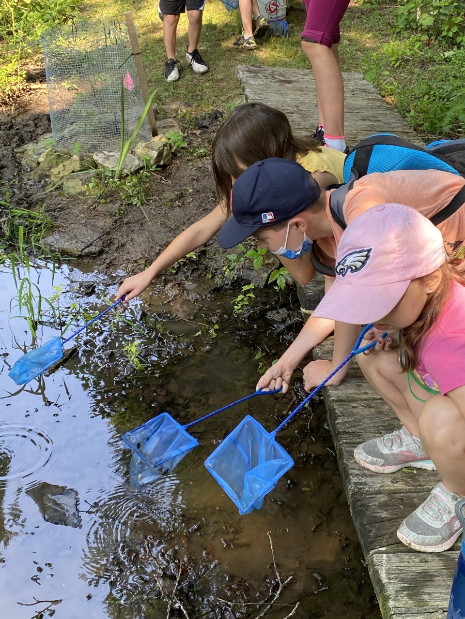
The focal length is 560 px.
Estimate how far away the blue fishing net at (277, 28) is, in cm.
715.2
